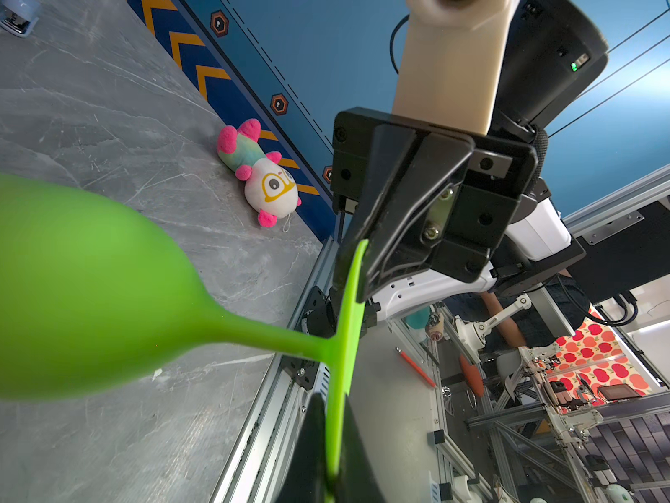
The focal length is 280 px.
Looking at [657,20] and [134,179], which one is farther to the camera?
[657,20]

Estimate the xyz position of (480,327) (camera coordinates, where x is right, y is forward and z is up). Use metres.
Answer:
(0.625, 1.229, -0.305)

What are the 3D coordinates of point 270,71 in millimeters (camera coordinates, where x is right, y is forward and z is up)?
(-148, 639, 386)

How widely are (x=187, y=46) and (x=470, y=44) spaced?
760 mm

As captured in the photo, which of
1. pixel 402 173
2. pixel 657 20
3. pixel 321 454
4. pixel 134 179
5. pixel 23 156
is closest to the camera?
pixel 321 454

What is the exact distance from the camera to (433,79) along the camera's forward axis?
5.17 inches

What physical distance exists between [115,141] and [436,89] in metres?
0.454

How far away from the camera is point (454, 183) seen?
0.417ft

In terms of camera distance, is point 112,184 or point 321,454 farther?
point 112,184

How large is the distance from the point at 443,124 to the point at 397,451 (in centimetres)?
63.0

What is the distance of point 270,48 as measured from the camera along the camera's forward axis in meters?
0.617

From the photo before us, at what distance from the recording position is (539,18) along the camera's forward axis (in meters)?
0.160

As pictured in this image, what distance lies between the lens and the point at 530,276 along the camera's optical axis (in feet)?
1.343

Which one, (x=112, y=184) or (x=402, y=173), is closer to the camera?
(x=402, y=173)

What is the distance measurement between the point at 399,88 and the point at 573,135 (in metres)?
0.642

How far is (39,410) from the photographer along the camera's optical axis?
22.9 centimetres

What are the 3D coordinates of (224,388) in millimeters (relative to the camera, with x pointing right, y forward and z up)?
(-142, 361, -163)

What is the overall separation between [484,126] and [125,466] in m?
0.375

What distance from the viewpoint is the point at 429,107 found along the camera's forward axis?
0.141m

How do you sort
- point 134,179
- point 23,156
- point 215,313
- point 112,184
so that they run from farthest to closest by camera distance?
point 134,179 → point 112,184 → point 23,156 → point 215,313

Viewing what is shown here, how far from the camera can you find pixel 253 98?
672 mm

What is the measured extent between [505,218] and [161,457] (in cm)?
35.7

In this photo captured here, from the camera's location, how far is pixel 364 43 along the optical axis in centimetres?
57.9
